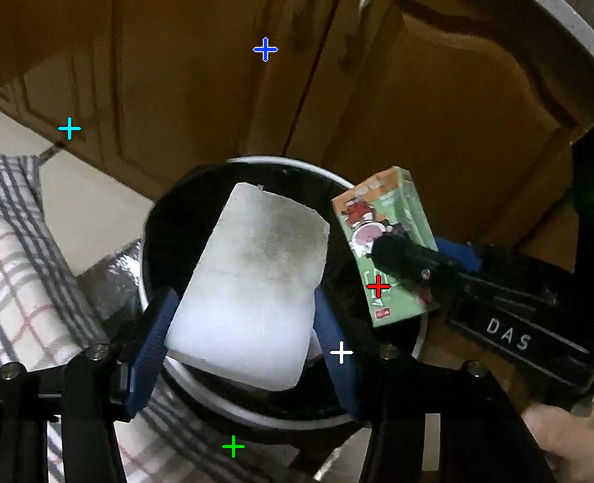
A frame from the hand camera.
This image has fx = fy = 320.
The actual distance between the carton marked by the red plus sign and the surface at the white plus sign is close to 10.4 centimeters.
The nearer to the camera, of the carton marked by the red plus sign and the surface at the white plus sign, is the surface at the white plus sign.
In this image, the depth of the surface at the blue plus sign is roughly 39.4 centimeters.
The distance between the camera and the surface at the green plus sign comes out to 16.4 centimeters.
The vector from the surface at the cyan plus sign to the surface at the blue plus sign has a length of 65.3 centimeters.
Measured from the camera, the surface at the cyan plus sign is 67.2 centimeters away.
